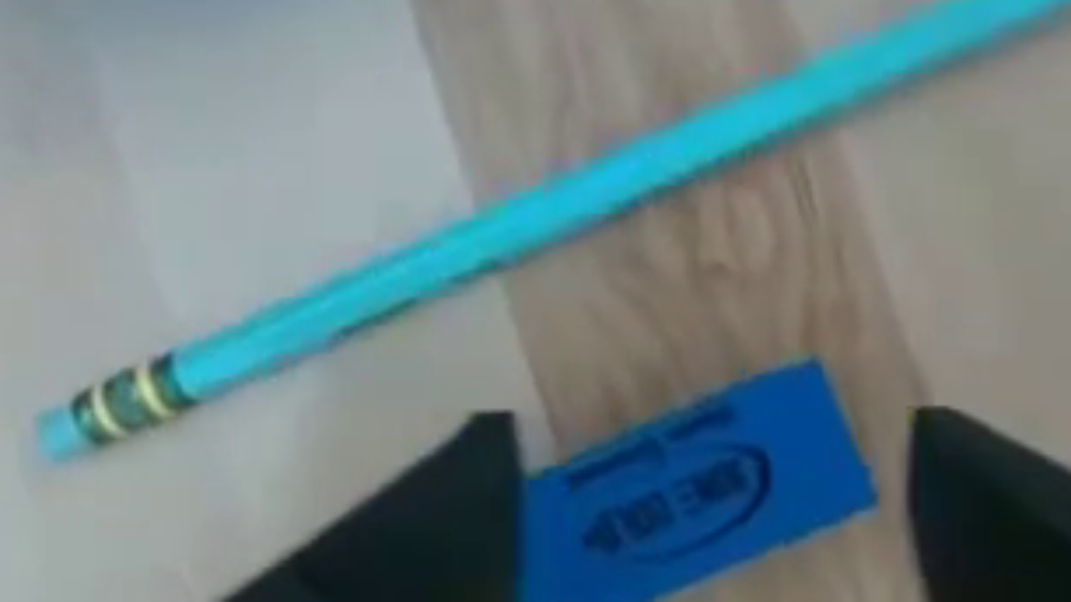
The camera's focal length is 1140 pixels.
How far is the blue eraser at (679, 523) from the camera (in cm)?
13.9
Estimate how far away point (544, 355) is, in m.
0.152
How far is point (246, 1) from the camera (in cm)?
15.4
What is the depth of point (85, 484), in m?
0.155
